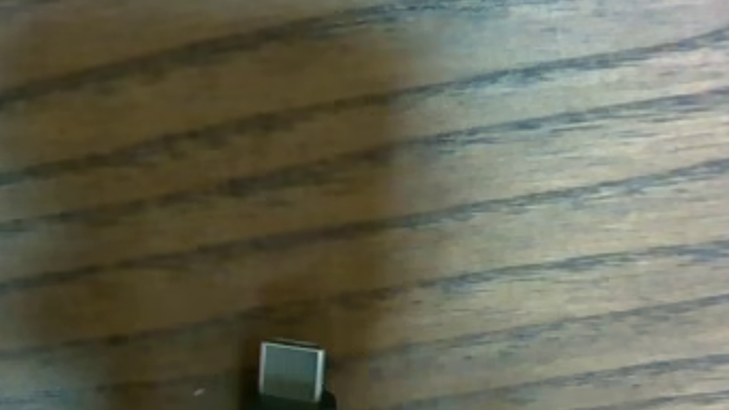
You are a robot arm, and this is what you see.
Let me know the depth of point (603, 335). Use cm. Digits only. 9.6
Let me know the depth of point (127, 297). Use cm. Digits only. 8.5
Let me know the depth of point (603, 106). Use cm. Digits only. 9.0
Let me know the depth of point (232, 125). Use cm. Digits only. 8.3
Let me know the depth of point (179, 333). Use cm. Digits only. 8.7
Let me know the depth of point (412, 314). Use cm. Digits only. 9.1
